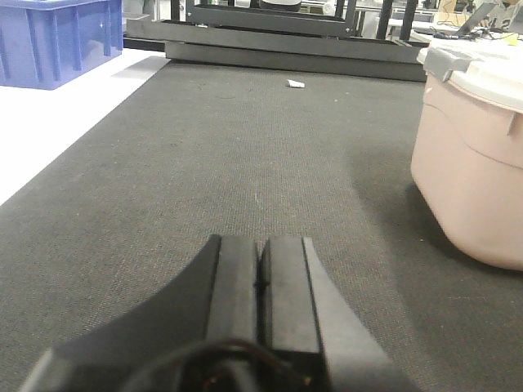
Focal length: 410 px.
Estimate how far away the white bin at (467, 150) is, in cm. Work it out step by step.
True size ≈ 15.7 cm
Opposite edges: (467, 69), (467, 253)
Size in the image = 253 − 69 = 184 px
Depth = focal length × true size ÷ size in the image = 410 × 15.7 ÷ 184 = 35.0 cm
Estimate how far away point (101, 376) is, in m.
0.06
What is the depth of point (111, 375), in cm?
5.6
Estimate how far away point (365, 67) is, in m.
1.00
